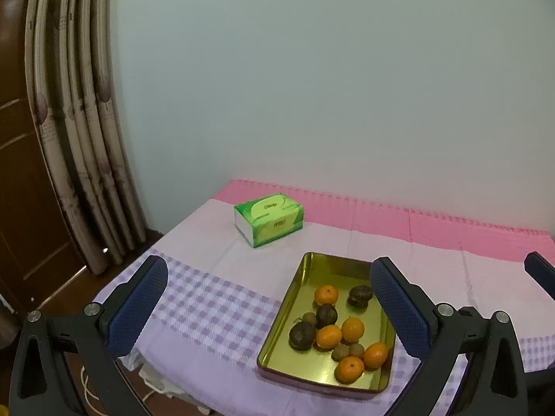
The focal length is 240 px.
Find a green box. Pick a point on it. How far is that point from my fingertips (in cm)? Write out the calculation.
Where the fingertips would meet: at (266, 249), depth ≈ 13.1 cm
Green box: at (265, 219), depth ≈ 55.6 cm
Ahead = object depth - fingertip depth = 55.6 - 13.1 = 42.5 cm
Right of the fingertips ≈ -0.2 cm
Down from the fingertips ≈ 4.1 cm
Total distance = sqrt(ahead^2 + right^2 + down^2) = sqrt(42.5^2 + (-0.2)^2 + 4.1^2) = 42.7 cm
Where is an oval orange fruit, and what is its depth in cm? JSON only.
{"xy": [376, 353], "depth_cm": 26.0}
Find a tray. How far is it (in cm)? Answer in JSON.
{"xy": [313, 367], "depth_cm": 29.3}
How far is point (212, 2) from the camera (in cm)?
64.1
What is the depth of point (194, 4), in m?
0.67
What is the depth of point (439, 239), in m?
0.52
